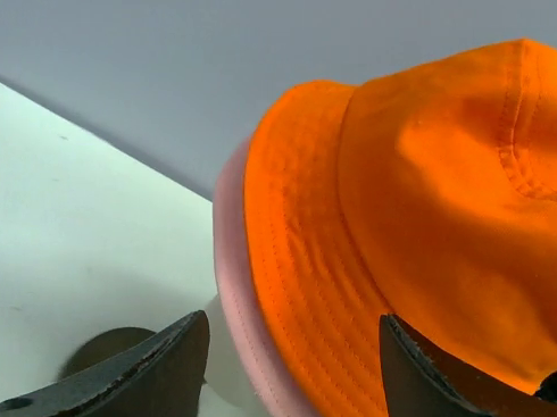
Someone facing the camera is told to glance toward the orange hat at (473, 194). With 12 o'clock straight ahead, should they glance nearer 9 o'clock or 3 o'clock? 9 o'clock
Which vertical line of a 3x3 composition grid lies closer to the orange hat at (473, 194): left or right? right
